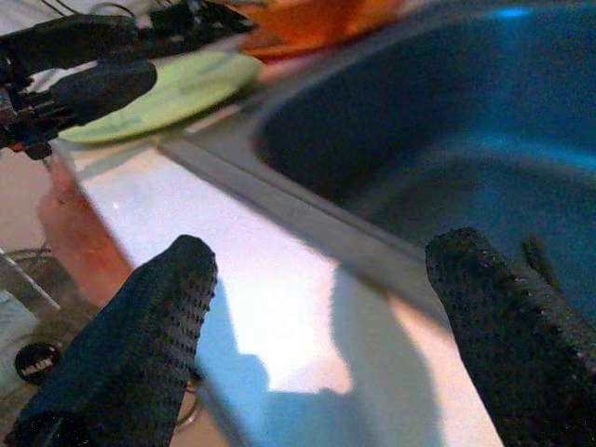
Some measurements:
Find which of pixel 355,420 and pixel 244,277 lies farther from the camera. The farther one is pixel 244,277.
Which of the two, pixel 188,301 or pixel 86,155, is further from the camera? Pixel 86,155, it's more distant.
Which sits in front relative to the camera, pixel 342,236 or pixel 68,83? It's pixel 342,236.
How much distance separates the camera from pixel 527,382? Close to 64 mm.
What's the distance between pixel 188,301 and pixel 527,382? 67 mm
